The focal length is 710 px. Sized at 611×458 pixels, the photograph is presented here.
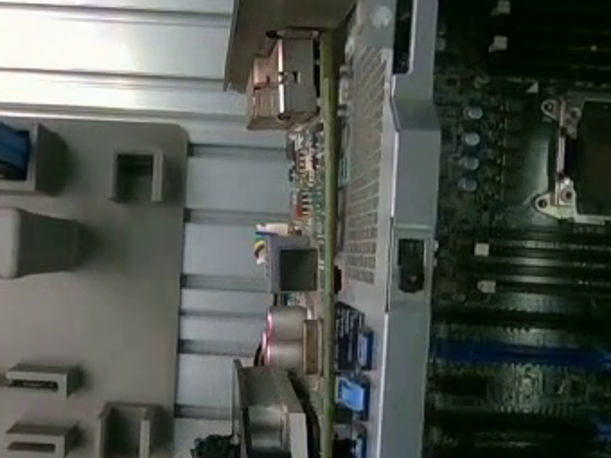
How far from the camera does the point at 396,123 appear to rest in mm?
270

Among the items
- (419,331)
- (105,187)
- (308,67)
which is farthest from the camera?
(105,187)

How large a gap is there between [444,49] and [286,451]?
0.337 metres

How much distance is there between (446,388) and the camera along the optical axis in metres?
0.419

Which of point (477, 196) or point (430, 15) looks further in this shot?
point (477, 196)

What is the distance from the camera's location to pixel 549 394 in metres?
0.423

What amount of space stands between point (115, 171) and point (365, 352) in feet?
0.582

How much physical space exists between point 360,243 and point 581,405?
19.0 centimetres

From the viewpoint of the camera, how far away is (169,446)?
418 mm

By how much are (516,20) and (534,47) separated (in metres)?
0.019

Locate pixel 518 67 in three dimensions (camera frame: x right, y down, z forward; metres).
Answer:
(0.121, -0.093, 0.423)

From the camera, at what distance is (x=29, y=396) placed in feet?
1.342

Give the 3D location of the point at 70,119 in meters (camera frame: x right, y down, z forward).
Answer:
(-0.142, -0.066, 0.419)

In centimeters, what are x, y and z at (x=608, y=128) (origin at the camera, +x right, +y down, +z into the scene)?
(17.3, -5.8, 42.7)

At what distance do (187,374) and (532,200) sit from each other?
228mm

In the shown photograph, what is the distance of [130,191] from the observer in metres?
0.400

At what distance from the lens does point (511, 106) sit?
420 mm

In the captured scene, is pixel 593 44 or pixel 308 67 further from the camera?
pixel 593 44

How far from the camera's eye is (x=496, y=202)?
42.2cm

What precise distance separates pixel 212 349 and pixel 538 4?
276 mm

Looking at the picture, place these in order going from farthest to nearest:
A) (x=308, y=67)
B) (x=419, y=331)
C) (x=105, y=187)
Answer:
(x=105, y=187) > (x=419, y=331) > (x=308, y=67)

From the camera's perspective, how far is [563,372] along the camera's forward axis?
0.424m
